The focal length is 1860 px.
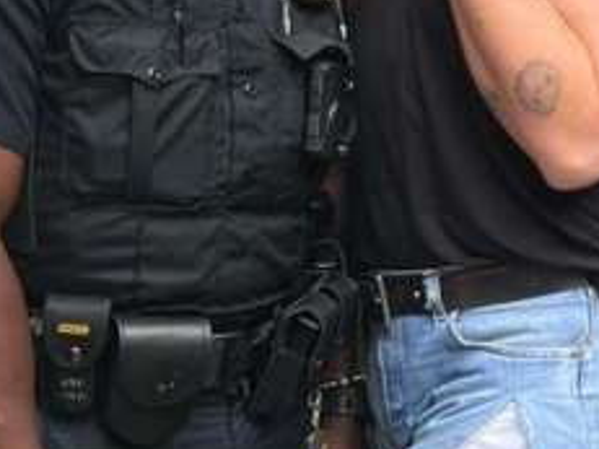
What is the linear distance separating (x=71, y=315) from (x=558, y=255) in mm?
525

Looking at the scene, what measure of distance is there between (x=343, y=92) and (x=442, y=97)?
0.40 ft

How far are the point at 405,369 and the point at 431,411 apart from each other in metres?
0.06

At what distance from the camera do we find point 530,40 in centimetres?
183

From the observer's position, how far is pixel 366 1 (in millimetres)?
2174

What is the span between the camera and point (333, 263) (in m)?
2.21

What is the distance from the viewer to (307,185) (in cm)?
215

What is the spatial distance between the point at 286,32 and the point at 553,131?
39 cm

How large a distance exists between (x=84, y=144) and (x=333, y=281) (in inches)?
13.7

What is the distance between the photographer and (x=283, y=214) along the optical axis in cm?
214

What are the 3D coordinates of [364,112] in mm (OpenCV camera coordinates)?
(74, -128, 2147)

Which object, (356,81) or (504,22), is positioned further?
(356,81)

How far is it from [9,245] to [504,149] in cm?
54

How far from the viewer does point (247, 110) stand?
2.07 metres

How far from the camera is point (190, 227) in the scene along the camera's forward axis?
2.06m

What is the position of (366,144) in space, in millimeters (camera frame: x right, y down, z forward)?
(77, -92, 2152)

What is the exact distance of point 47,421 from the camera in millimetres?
2101

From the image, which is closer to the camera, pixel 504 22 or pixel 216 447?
pixel 504 22

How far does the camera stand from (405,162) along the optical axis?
2.09 metres

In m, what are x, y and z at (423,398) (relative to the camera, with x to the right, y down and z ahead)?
(0.14, 0.20, 2.12)
